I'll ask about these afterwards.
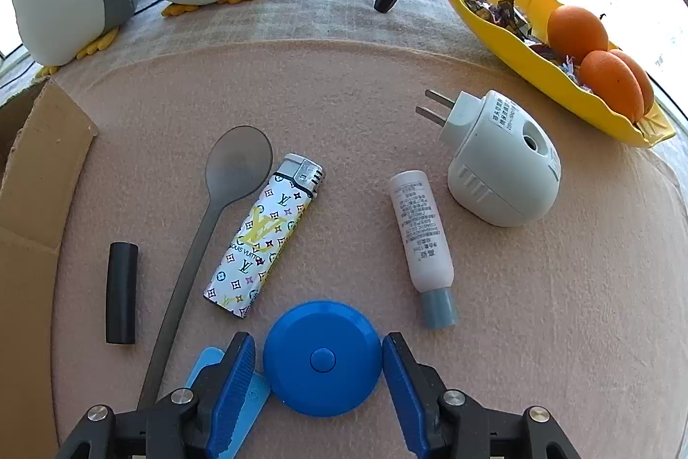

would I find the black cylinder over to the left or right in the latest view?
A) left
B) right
A
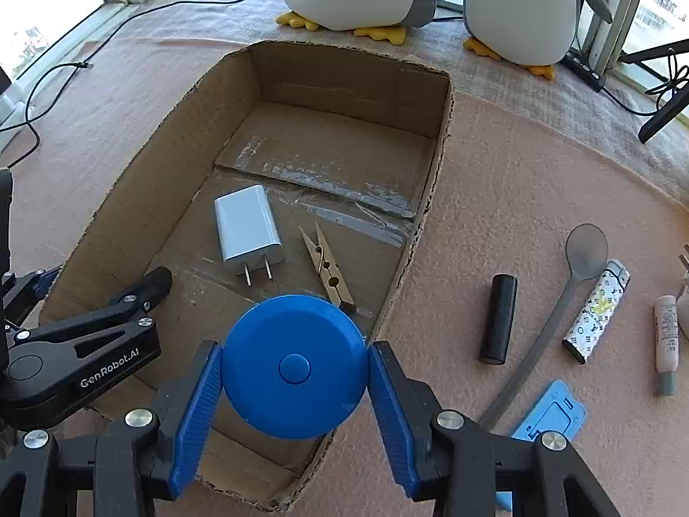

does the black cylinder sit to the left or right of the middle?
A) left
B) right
B
